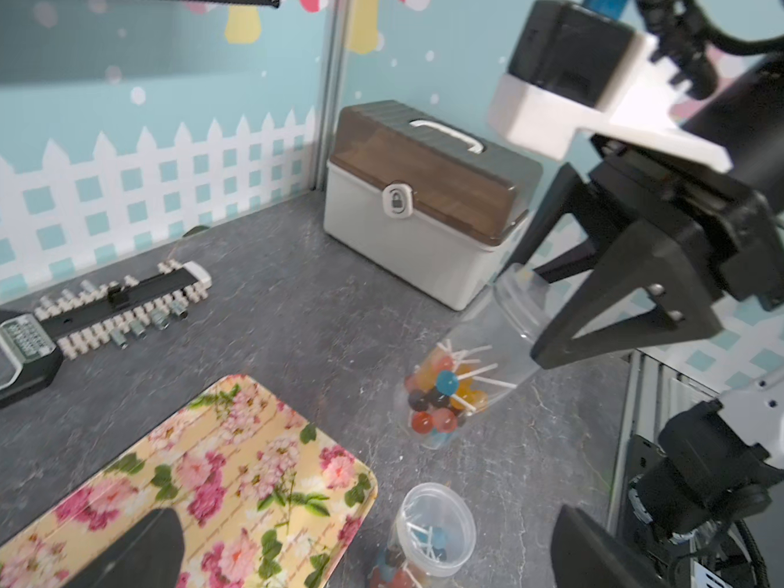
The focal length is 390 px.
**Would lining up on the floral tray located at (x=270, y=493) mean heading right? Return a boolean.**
False

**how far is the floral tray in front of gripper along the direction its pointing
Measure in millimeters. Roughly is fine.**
200 mm

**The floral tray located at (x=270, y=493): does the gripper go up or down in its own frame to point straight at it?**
Down

